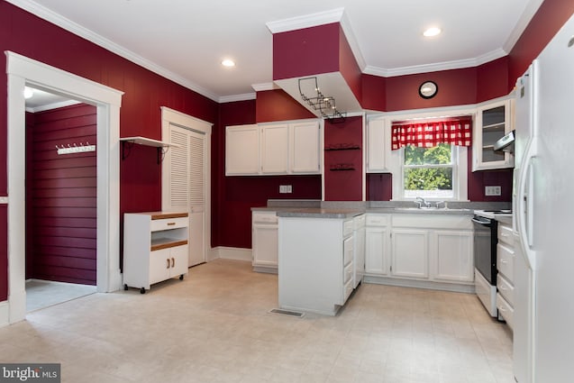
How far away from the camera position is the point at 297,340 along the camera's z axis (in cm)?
238

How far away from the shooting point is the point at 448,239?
11.9ft

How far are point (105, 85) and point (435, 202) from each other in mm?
4082

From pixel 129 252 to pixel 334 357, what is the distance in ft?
8.43

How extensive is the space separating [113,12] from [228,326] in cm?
294

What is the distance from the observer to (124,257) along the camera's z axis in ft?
11.9

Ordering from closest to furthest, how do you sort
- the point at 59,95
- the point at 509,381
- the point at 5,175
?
the point at 509,381
the point at 5,175
the point at 59,95

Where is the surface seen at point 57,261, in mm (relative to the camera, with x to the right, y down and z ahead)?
(-2908, 889, 4133)

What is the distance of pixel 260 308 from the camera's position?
304cm

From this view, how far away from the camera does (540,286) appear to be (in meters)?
1.40

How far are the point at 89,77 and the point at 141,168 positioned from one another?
113 centimetres

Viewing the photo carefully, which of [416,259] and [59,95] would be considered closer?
[59,95]

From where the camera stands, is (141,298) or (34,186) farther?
(34,186)

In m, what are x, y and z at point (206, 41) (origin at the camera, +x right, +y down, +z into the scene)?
(-0.86, -1.62, 3.52)

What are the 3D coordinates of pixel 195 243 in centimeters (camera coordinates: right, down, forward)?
(-140, 79, 496)

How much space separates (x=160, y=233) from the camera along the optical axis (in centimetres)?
428

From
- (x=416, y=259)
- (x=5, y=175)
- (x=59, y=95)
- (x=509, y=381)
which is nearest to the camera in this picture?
(x=509, y=381)

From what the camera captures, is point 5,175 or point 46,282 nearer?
point 5,175

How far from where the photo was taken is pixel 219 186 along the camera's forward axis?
5530 millimetres

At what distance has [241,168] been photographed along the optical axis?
5.02 m

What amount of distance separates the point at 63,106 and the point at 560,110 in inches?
198

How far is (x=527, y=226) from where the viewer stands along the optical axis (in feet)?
4.79

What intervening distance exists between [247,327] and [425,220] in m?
2.31
